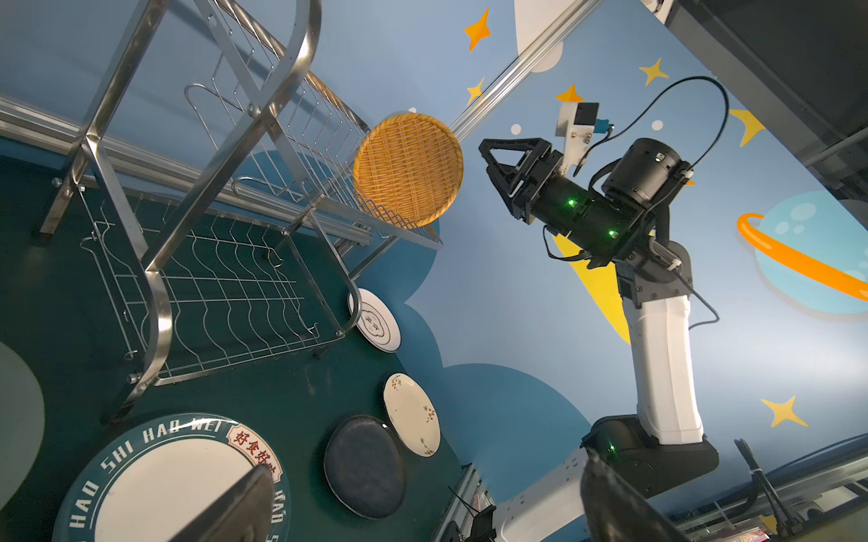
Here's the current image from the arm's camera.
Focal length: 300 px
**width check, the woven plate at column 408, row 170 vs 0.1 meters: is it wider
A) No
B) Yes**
B

